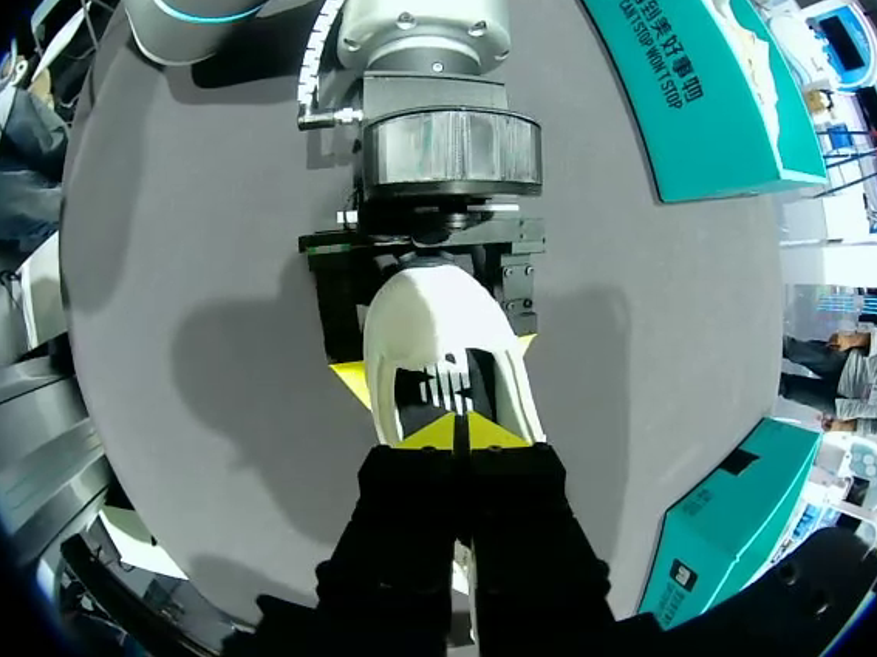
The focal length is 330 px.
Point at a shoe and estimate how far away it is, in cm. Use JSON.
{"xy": [443, 345], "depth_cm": 11.8}
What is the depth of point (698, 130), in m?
0.20
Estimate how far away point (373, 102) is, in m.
0.12
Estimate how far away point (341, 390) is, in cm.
21.3
